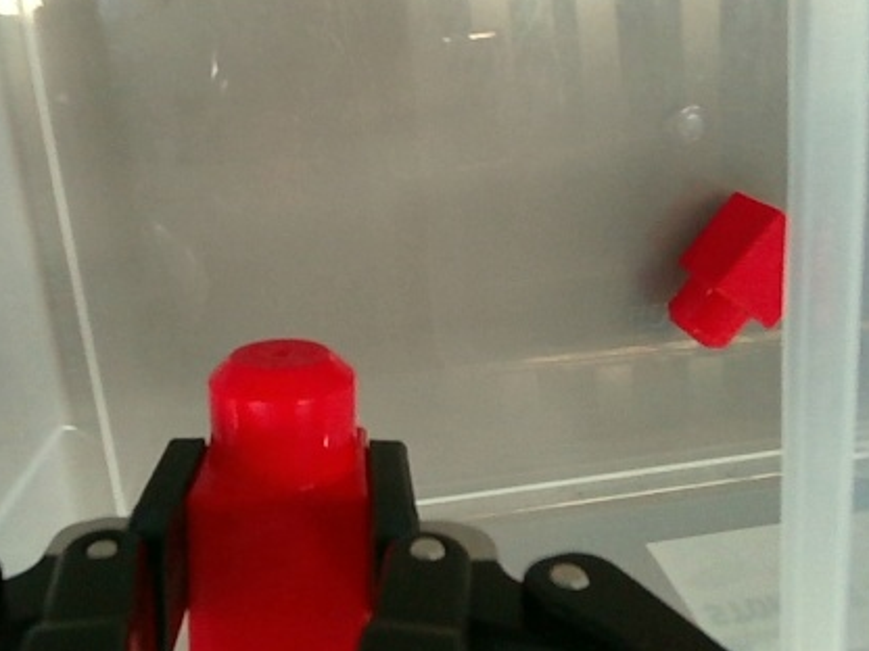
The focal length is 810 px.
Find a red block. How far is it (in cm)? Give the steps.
Position in the image: (278, 497)
Endpoints: (189, 519), (368, 519)
Apparent span = 368 − 189 = 179 px
True span ≈ 3.0 cm
Distance = focal length × true span / apparent span = 810 × 3.0 / 179 = 13.6 cm
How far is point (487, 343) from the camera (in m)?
0.336
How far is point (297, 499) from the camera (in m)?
0.135
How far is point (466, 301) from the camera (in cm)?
33.0
